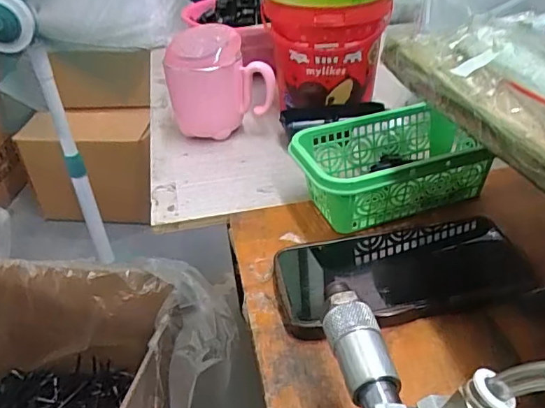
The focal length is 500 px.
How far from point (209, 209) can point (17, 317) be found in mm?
618

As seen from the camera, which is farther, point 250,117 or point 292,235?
point 250,117

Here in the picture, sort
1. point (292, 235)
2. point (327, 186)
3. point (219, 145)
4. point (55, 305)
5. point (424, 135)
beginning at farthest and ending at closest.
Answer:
1. point (55, 305)
2. point (219, 145)
3. point (424, 135)
4. point (292, 235)
5. point (327, 186)

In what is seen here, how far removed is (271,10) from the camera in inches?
19.88

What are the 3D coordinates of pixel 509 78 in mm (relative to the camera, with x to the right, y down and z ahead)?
(123, -65, 258)

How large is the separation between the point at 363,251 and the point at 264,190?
0.368 feet

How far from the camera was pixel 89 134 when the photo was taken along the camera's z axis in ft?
5.186

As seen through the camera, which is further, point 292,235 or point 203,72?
point 203,72

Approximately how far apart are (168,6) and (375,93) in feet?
3.899

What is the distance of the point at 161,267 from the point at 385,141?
43.2 cm

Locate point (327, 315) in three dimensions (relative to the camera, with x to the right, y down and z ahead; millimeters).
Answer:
(25, 51, 230)

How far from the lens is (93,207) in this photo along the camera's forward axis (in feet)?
4.168

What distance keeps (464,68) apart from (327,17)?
0.218 m

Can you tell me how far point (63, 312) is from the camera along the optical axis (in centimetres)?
85.1

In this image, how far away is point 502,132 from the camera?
0.235 meters

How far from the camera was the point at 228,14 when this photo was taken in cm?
65.7

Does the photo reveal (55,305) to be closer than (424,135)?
No

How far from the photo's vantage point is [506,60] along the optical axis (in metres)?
0.269

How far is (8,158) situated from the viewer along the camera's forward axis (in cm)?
168.9

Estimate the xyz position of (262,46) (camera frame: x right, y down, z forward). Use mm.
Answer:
(-13, -194, 626)

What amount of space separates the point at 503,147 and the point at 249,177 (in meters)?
0.271

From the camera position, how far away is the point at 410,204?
39.3 cm

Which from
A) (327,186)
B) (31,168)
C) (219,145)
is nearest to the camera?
(327,186)
